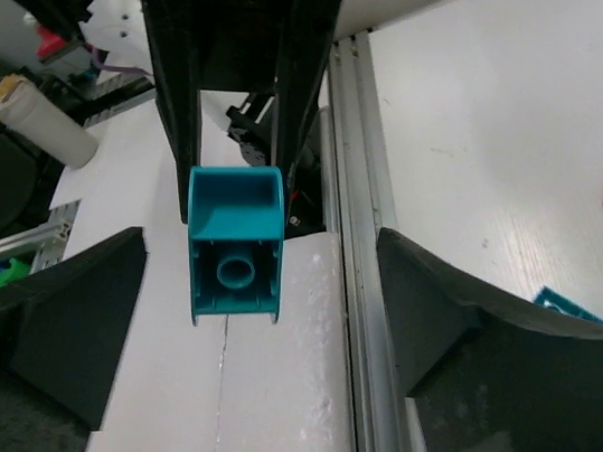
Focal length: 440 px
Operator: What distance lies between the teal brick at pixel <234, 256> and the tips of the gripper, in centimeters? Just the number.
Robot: 1.1
